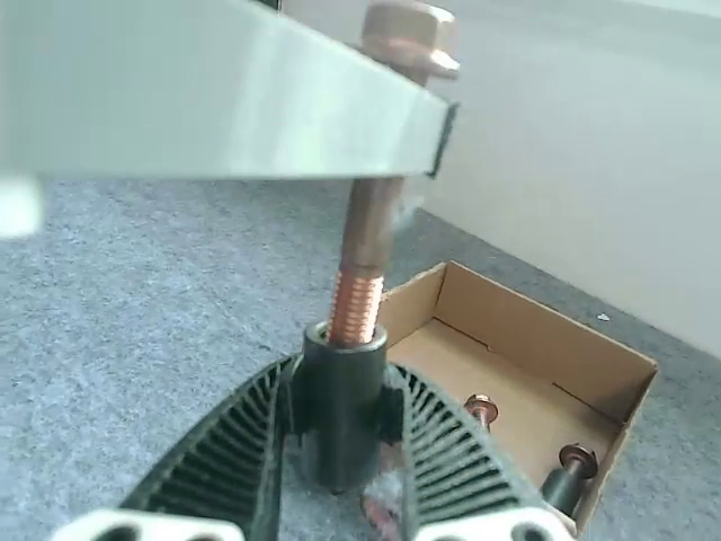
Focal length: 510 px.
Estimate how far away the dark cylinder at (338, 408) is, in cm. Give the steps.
Physical size ≈ 1.7 cm
Edge pixels: (302, 407), (378, 410)
Size in pixels = sqrt((378 - 302)^2 + (410 - 407)^2) = 76 px
Distance from the camera = focal length * physical size / size in pixels = 510 * 1.7 / 76 = 11.4 cm
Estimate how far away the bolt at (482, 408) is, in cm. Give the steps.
Physical size ≈ 2.0 cm
Edge pixels: (471, 395), (493, 420)
Size in pixels = sqrt((493 - 471)^2 + (420 - 395)^2) = 33 px
Distance from the camera = focal length * physical size / size in pixels = 510 * 2.0 / 33 = 30.9 cm
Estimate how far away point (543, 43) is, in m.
0.46
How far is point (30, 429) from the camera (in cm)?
25.6
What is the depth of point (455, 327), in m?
0.39
